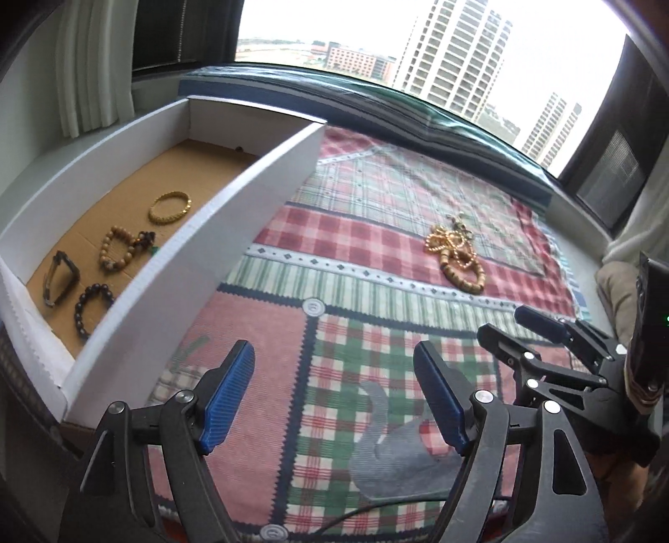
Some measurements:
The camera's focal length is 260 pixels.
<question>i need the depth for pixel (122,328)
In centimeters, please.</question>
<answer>12.2</answer>
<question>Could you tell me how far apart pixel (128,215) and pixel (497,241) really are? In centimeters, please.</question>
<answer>64.3</answer>
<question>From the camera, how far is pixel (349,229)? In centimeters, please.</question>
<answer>35.4</answer>
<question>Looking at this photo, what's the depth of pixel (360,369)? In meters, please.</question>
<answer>0.239</answer>
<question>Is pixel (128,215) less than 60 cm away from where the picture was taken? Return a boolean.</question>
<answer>True</answer>
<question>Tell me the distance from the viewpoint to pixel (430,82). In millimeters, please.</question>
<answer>566</answer>
